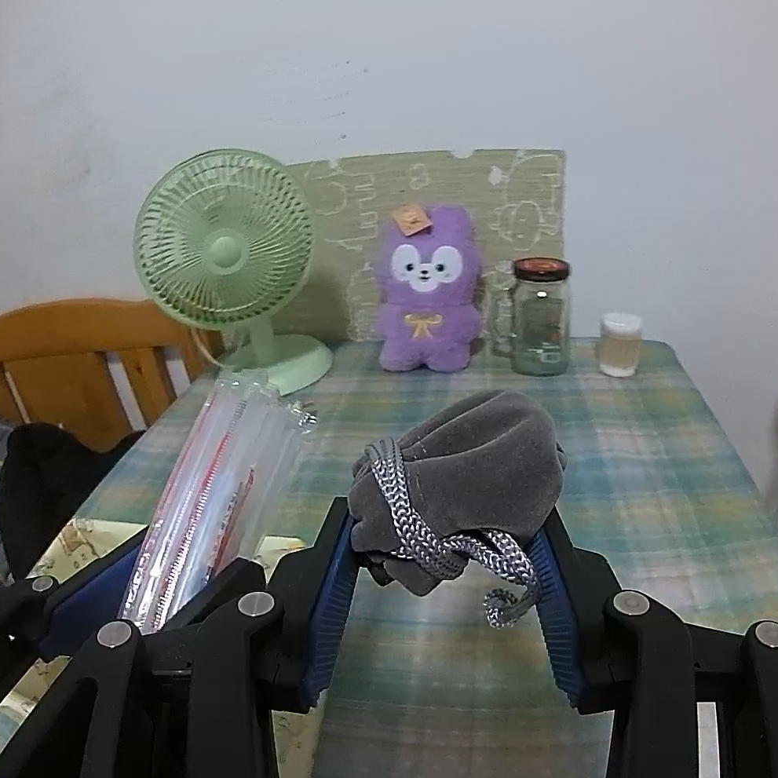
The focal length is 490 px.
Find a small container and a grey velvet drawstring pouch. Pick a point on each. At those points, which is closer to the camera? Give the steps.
Small container: at (618, 329), depth ≈ 58.1 cm
Grey velvet drawstring pouch: at (469, 481), depth ≈ 10.2 cm
Comparison: 10.2 < 58.1
Answer: grey velvet drawstring pouch
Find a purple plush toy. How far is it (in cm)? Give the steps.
Position in the image: (426, 272)
Edges: (428, 208), (428, 367)
Size in pixels = 367 − 208 = 159 px
Real size ≈ 21.6 cm
Distance = focal length × real size / size in pixels = 490 × 21.6 / 159 = 66.6 cm
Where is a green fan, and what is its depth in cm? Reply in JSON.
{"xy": [225, 240], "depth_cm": 46.4}
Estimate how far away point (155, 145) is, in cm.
60.1
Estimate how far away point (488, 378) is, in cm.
62.4
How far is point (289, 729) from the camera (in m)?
0.19
